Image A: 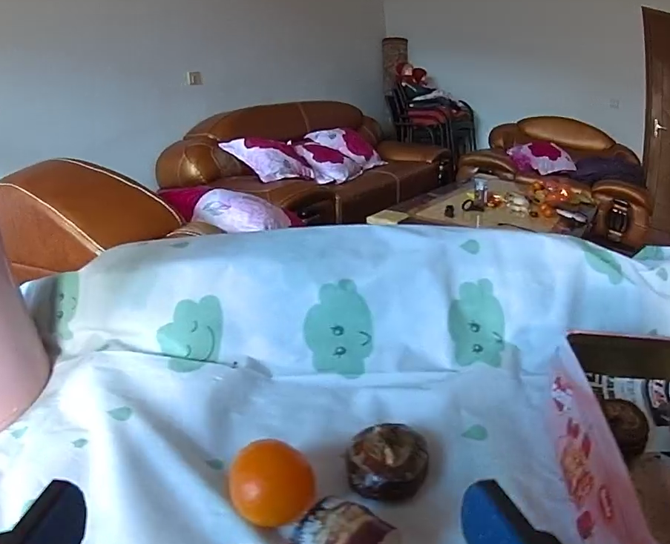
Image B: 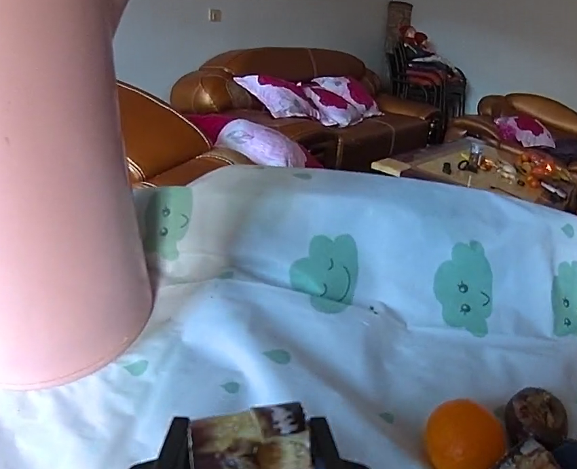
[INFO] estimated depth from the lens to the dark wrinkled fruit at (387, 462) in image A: 0.18 m
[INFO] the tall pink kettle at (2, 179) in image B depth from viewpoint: 0.15 m
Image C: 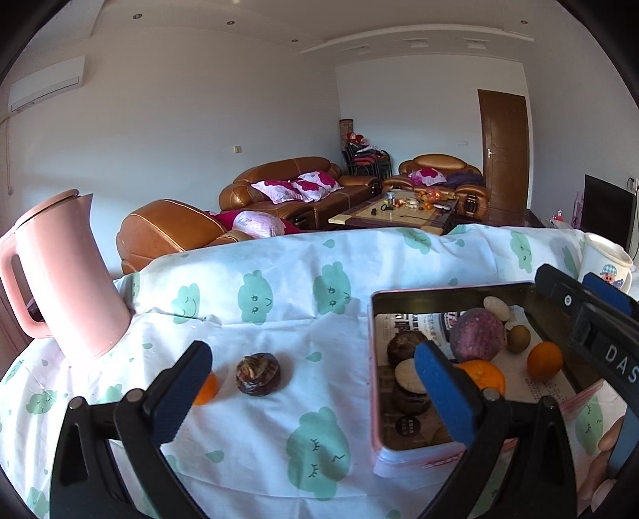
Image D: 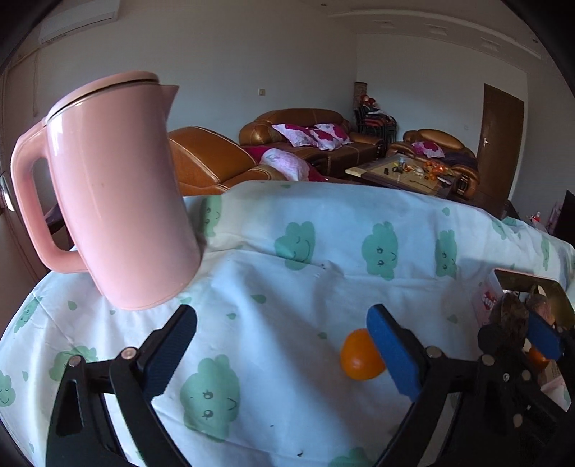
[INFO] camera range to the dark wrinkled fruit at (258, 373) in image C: 0.18 m
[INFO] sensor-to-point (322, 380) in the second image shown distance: 0.19 m
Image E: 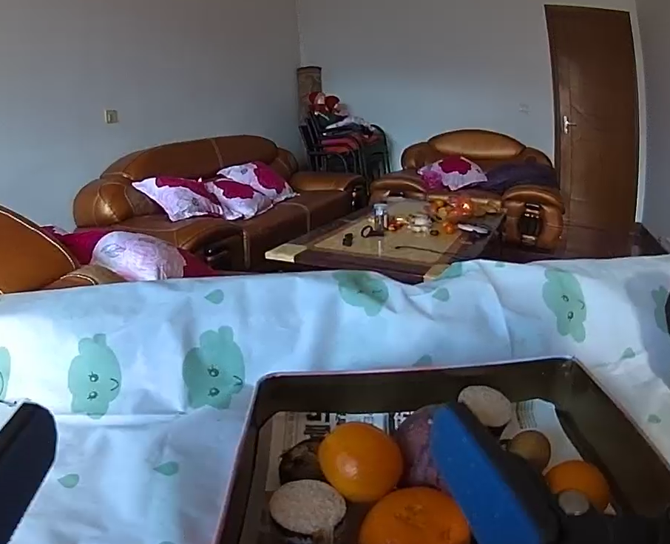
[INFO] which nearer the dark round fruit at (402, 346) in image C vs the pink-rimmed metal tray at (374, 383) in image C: The pink-rimmed metal tray
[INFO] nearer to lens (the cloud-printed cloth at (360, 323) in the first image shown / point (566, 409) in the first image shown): Point (566, 409) in the first image shown
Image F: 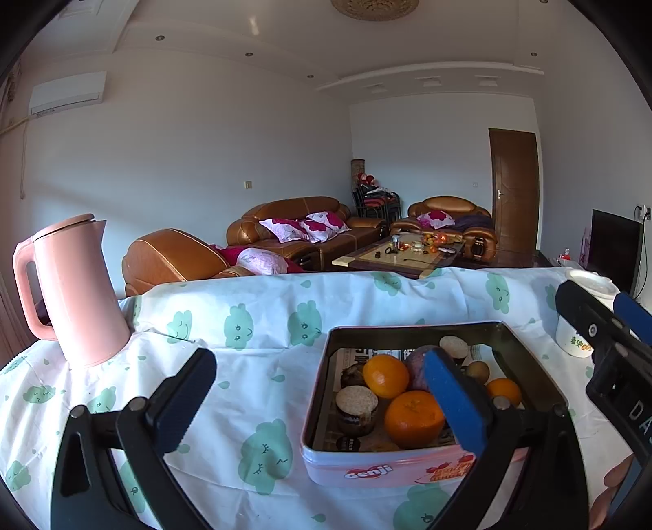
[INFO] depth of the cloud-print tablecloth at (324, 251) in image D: 0.24 m
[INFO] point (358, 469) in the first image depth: 0.18 m
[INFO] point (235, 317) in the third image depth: 0.28 m
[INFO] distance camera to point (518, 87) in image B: 3.61 m
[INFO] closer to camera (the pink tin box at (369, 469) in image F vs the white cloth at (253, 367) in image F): The pink tin box
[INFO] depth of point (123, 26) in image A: 2.11 m
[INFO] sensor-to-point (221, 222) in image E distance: 2.28 m
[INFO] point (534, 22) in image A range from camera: 3.55 m
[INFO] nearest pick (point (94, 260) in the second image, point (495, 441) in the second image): Point (495, 441) in the second image
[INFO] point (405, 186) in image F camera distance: 4.06 m
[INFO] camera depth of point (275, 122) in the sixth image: 2.85 m
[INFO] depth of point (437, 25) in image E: 3.92 m
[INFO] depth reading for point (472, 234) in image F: 2.79 m
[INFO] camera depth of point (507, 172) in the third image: 2.88 m
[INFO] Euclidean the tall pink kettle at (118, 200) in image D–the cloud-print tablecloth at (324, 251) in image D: 0.21 m
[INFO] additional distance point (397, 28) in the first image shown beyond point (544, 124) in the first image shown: 0.69 m
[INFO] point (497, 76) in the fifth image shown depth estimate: 3.87 m
